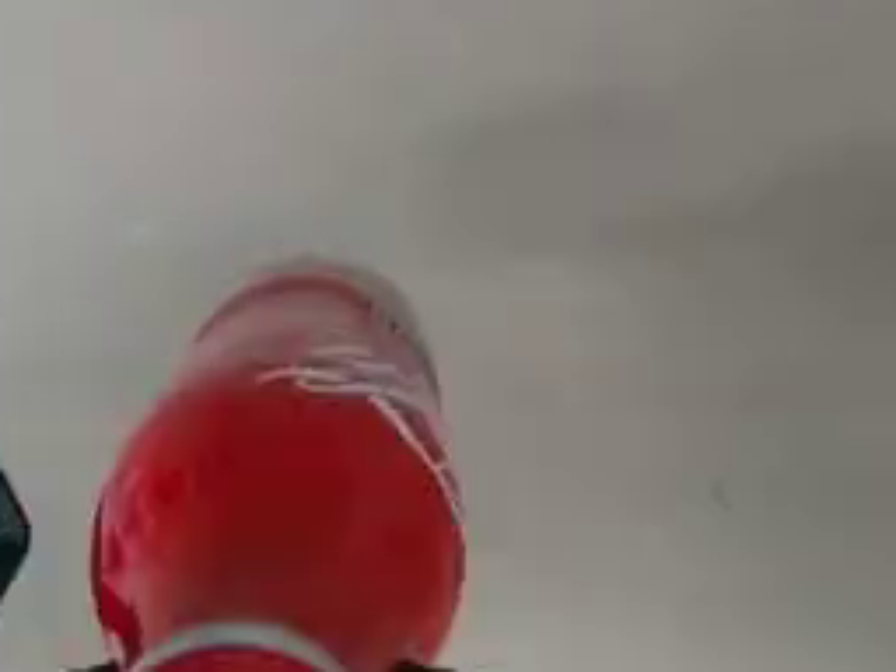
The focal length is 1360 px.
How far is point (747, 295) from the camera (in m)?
0.465
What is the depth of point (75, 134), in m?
0.585
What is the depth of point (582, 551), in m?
0.546
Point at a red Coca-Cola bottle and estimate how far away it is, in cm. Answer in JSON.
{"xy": [281, 540], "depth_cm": 15.6}
